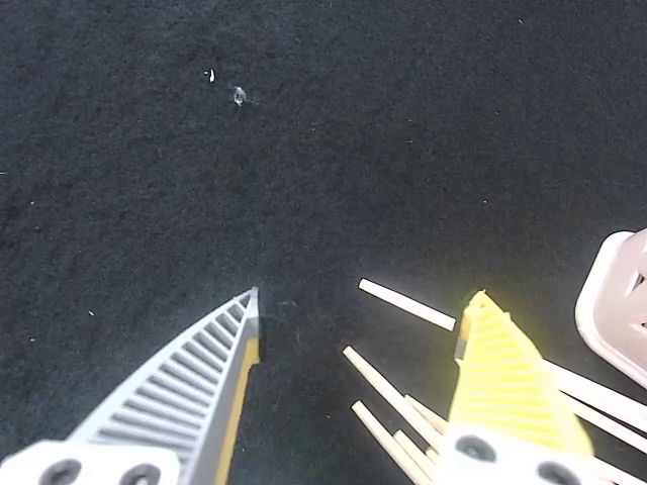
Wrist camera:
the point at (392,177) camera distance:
22.8 centimetres
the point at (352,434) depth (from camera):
18.6 centimetres
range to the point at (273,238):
20.7 centimetres
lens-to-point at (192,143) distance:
21.4 centimetres
